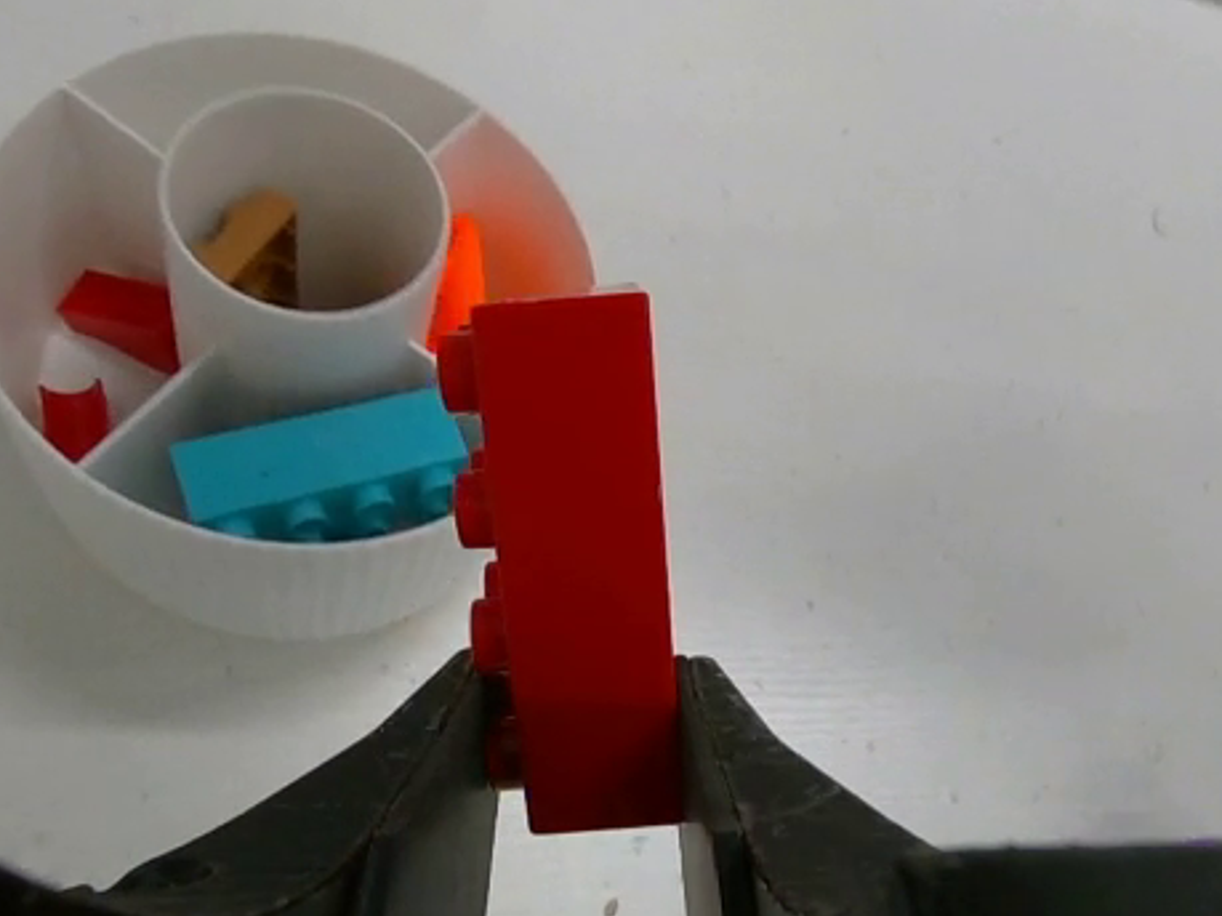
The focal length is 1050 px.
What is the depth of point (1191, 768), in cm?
39.5
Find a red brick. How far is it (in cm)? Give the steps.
Pixel: (568, 523)
Edge pixels: (543, 300), (580, 828)
Size in pixels = sqrt((580 - 543)^2 + (828 - 300)^2) = 529 px
True size: about 6.3 cm
Depth = focal length * true size / size in pixels = 1050 * 6.3 / 529 = 12.5 cm
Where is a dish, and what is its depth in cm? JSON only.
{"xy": [275, 597], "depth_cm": 24.9}
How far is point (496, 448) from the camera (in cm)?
11.6
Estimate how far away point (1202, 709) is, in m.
0.406
